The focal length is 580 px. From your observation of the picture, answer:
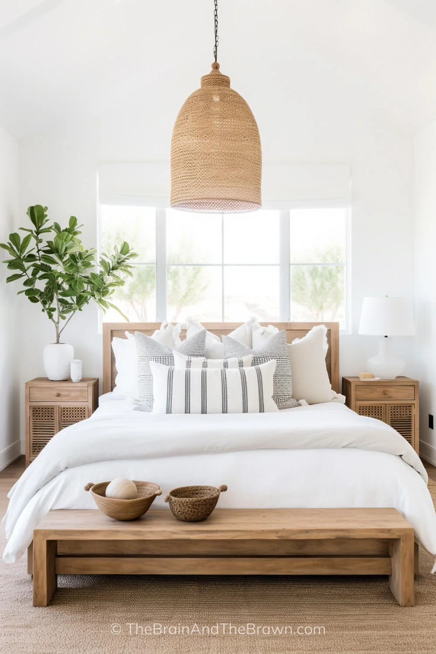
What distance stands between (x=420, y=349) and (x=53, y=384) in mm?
2903

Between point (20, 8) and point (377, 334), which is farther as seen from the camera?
point (377, 334)

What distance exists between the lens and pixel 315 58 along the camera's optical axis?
457cm

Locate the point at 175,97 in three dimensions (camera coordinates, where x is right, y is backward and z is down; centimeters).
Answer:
(-35, -469, -187)

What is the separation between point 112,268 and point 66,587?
8.47 ft

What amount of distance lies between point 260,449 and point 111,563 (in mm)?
789

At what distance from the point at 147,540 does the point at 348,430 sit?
3.30 ft

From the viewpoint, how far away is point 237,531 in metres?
2.23

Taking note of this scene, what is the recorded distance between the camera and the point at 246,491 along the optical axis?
2504 millimetres

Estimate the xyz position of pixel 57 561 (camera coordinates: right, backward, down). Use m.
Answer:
(-0.66, -2.36, 0.96)

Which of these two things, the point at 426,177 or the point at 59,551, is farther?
the point at 426,177

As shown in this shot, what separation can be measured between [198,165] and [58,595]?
6.27 feet

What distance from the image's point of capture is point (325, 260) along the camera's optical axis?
4.87m

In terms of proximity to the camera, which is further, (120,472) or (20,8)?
(20,8)

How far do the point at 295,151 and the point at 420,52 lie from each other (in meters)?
1.28

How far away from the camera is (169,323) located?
4.34 meters

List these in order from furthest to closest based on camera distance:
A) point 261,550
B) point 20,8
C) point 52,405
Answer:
point 52,405 → point 20,8 → point 261,550

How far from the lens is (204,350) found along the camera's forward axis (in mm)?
3832

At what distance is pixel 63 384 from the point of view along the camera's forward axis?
4.28 meters

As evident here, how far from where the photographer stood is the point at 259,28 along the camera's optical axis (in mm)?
4355

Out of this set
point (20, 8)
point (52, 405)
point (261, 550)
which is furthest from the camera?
point (52, 405)

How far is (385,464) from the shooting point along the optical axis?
8.33 ft

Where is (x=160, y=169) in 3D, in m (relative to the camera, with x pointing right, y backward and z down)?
(-0.47, -4.69, -1.28)
